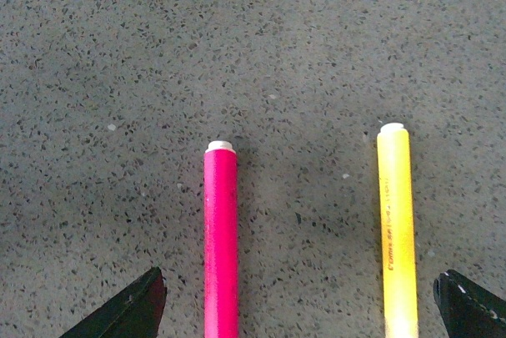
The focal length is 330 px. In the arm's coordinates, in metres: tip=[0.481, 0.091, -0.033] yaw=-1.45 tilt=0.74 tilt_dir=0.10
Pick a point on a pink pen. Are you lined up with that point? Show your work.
Pink pen: pixel (221, 321)
Going straight down, the gripper lands at: (279, 278)
Offset right in the image ≈ -0.026 m
Offset up in the image ≈ -0.019 m
Image right, in the arm's axes = (cos(yaw), sin(yaw)) = (cos(-1.45), sin(-1.45)) = (0.121, -0.993)
Image up, in the arm's axes = (-sin(yaw), cos(yaw)) = (0.993, 0.121)
Move = offset right × image right + offset up × image up = -0.026 × (0.121, -0.993) + (-0.019) × (0.993, 0.121) = (-0.022, 0.024) m
Target = tip + move = (0.481, 0.091) + (-0.022, 0.024) = (0.459, 0.115) m
Distance to move = √((-0.022)² + 0.024²) = 0.033 m
Lined up (within 0.02 m)? 0.033 ≥ 0.02, so no
